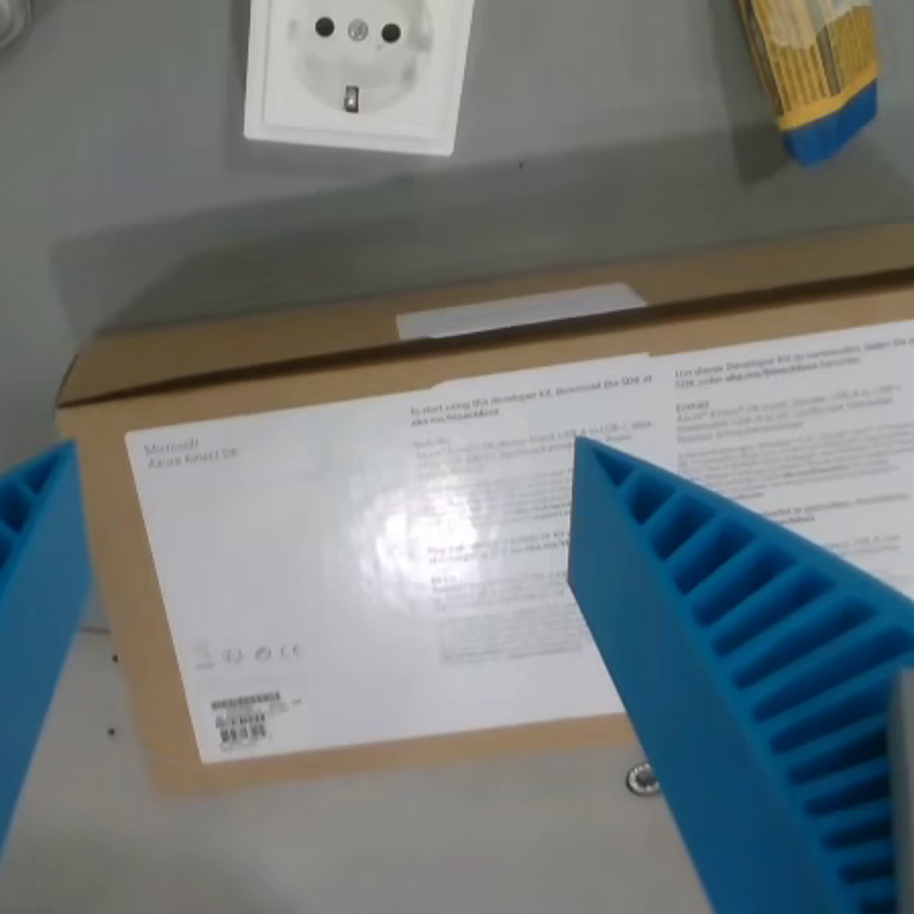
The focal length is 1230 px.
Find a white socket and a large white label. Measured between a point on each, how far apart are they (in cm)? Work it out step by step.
White socket: at (359, 45), depth ~ 35.6 cm
Large white label: at (363, 554), depth ~ 39.6 cm
Difference in the image plane ~ 15.0 cm
Depth difference = 39.6 - 35.6 = 4.0 cm
Straight-line distance = sqrt(difference in the image plane**2 + depth difference**2) = sqrt(15.0**2 + 4.0**2) = 15.5 cm
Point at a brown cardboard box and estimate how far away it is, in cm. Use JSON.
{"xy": [174, 375], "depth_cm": 37.5}
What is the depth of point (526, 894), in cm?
54.3
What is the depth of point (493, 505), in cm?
38.9
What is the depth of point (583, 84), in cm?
39.3
